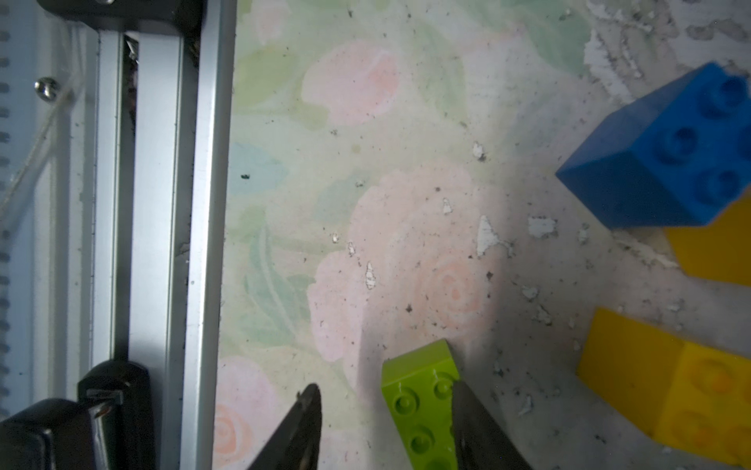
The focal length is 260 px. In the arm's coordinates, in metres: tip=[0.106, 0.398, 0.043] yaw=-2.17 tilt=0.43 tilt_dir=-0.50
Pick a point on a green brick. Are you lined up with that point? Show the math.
Green brick: at (418, 376)
Where the gripper would land: (382, 375)
Error right in the image ~ 0.014 m
Error up in the image ~ 0.002 m
Image right, in the arm's axes = (cos(yaw), sin(yaw)) = (cos(-2.17), sin(-2.17)) = (-0.564, -0.826)
Image up, in the arm's axes = (-sin(yaw), cos(yaw)) = (0.826, -0.564)
Move = error right * image right + error up * image up = 0.014 * (-0.564, -0.826) + 0.002 * (0.826, -0.564) = (-0.006, -0.013) m
Goal = tip + move = (0.106, 0.398) + (-0.006, -0.013) = (0.100, 0.385) m
Length of the move = sqrt((-0.006)**2 + (-0.013)**2) = 0.014 m
Lined up (within 0.02 m)? 0.014 < 0.02, so yes
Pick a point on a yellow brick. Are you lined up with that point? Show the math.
Yellow brick: at (674, 384)
Where the gripper would land: (382, 375)
Error right in the image ~ 0.087 m
Error up in the image ~ 0.014 m, ignoring height (the point only appears below the landing spot because of the viewpoint)
Image right, in the arm's axes = (cos(yaw), sin(yaw)) = (cos(-2.17), sin(-2.17)) = (-0.564, -0.826)
Image up, in the arm's axes = (-sin(yaw), cos(yaw)) = (0.826, -0.564)
Move = error right * image right + error up * image up = 0.087 * (-0.564, -0.826) + 0.014 * (0.826, -0.564) = (-0.038, -0.080) m
Goal = tip + move = (0.106, 0.398) + (-0.038, -0.080) = (0.068, 0.318) m
Length of the move = sqrt((-0.038)**2 + (-0.080)**2) = 0.089 m
Lined up (within 0.02 m)? 0.089 >= 0.02, so no
